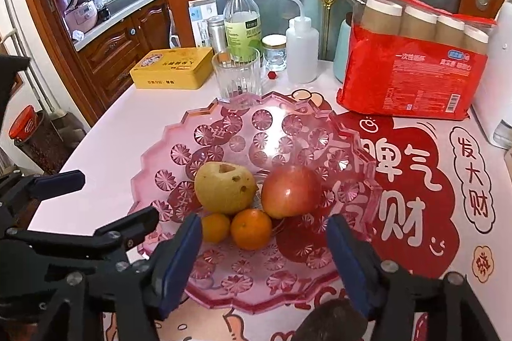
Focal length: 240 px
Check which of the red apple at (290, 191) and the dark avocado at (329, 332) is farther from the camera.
the red apple
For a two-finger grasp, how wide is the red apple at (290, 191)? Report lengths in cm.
~6.6 cm
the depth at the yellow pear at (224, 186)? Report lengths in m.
~0.255 m
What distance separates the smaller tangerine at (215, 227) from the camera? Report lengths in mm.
~250 mm
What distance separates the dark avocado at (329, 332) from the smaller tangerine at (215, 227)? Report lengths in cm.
~15.8 cm
